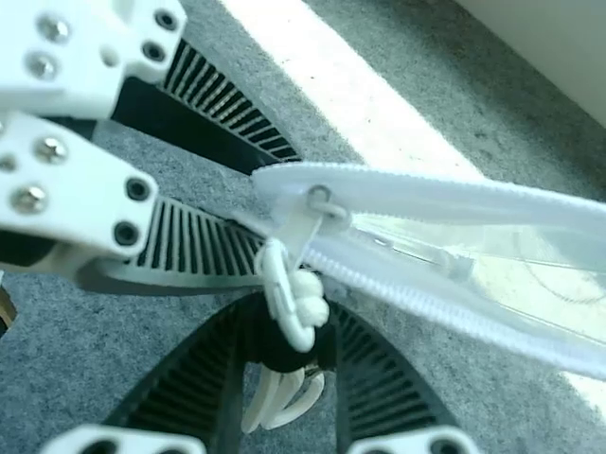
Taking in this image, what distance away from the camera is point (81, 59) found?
91mm

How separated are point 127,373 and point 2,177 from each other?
186mm

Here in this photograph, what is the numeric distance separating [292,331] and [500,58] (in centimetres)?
45.3

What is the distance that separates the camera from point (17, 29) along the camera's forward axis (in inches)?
3.18

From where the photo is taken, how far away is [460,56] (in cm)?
43.9

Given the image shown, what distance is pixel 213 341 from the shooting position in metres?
0.10

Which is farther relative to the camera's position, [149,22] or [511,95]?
[511,95]

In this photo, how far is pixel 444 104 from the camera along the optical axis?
0.40 metres

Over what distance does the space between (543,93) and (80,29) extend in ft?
1.52

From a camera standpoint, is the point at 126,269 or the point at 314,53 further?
the point at 314,53

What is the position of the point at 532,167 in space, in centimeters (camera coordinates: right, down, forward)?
(19.7, -5.4, 38.6)

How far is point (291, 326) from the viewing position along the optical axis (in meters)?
0.10

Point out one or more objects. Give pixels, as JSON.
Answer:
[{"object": "zipper slider", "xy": [317, 199]}]

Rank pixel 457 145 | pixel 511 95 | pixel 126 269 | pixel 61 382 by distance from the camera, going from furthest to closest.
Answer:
pixel 511 95 → pixel 457 145 → pixel 61 382 → pixel 126 269

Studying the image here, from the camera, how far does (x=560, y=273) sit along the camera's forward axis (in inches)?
13.23

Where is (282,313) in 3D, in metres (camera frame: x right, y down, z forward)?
(-0.007, 0.020, 0.100)

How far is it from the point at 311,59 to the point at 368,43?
0.07m

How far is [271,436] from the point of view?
0.24 meters
